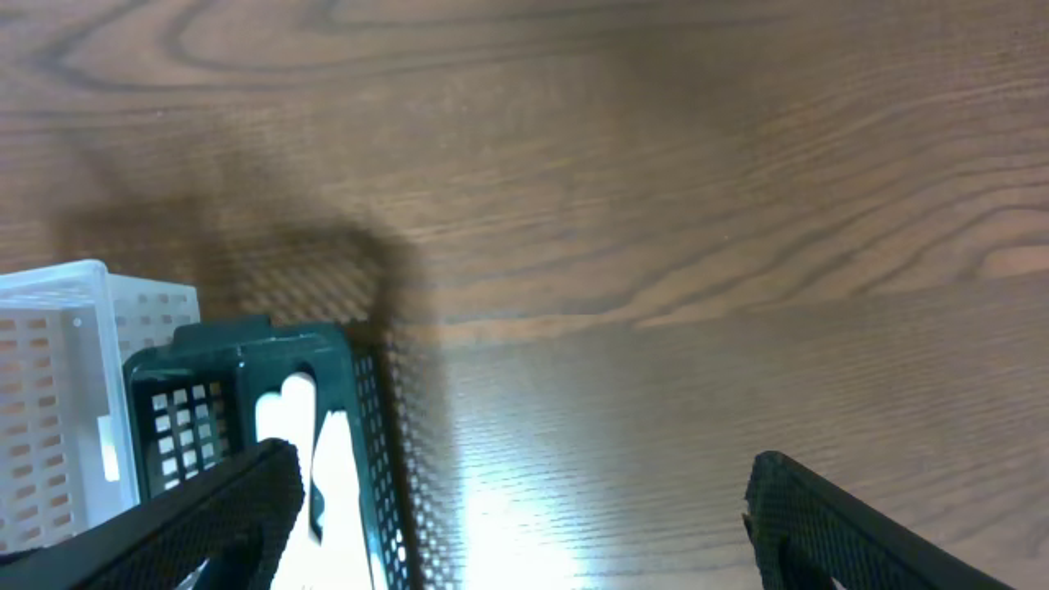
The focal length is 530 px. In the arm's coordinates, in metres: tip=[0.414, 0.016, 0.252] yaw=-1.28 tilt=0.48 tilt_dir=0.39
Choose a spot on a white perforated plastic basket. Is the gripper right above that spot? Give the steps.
White perforated plastic basket: pixel (71, 358)
Going straight down, the gripper lands at: (542, 365)
Offset right in the picture ≈ -0.330 m
Offset up in the picture ≈ 0.002 m
Picture right, in the arm's axes = (cos(yaw), sin(yaw)) = (cos(-1.28), sin(-1.28)) = (0.287, -0.958)
Picture up, in the arm's axes = (-sin(yaw), cos(yaw)) = (0.958, 0.287)
Move = offset right × picture right + offset up × picture up = -0.330 × (0.287, -0.958) + 0.002 × (0.958, 0.287) = (-0.093, 0.317) m
New position = tip + move = (0.414, 0.016) + (-0.093, 0.317) = (0.321, 0.333) m
Distance to move = √((-0.093)² + 0.317²) = 0.330 m
Lined up (within 0.02 m)? 0.330 ≥ 0.02, so no
